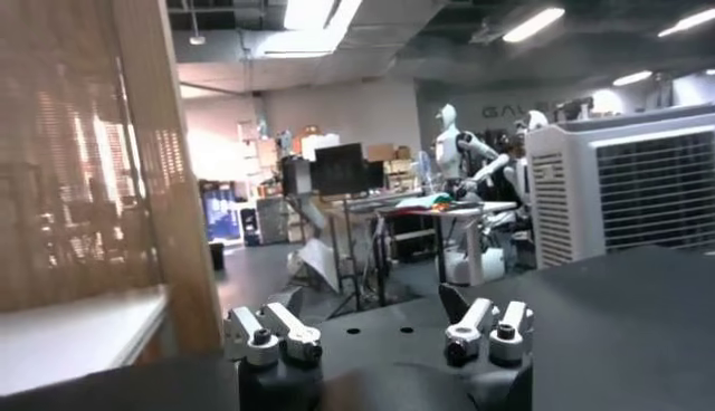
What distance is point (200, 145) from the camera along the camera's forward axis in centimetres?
688.8

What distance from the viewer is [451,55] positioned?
732.4cm

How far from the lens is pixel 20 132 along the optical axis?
1113 millimetres

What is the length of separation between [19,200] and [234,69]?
5602 millimetres

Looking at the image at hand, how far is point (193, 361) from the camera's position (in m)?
0.572

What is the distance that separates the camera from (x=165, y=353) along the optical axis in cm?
109.4

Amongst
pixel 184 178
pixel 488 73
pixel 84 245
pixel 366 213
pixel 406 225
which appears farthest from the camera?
pixel 488 73

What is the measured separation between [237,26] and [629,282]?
6114 millimetres

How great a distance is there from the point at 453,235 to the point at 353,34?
3756 millimetres

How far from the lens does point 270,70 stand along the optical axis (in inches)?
254.62

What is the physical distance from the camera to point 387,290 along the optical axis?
320.1 cm

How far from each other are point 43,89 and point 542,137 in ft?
5.863

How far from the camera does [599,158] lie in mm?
1318

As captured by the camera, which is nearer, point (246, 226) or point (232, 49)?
point (232, 49)

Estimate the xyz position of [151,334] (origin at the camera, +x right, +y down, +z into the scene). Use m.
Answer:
(-0.500, 0.308, 0.880)

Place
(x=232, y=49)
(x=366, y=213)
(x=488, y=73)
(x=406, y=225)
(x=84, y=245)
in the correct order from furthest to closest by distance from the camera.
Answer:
(x=488, y=73), (x=232, y=49), (x=406, y=225), (x=366, y=213), (x=84, y=245)

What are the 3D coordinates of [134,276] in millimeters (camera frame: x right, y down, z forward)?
(-759, 235, 1235)

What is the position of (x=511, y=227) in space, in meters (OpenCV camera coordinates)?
(0.732, 0.098, 1.755)

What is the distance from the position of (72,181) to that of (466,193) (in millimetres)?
2417

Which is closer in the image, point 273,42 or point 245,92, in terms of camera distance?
point 273,42

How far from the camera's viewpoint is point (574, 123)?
1.353 meters

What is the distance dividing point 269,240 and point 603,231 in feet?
18.177

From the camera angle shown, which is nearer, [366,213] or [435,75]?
[366,213]
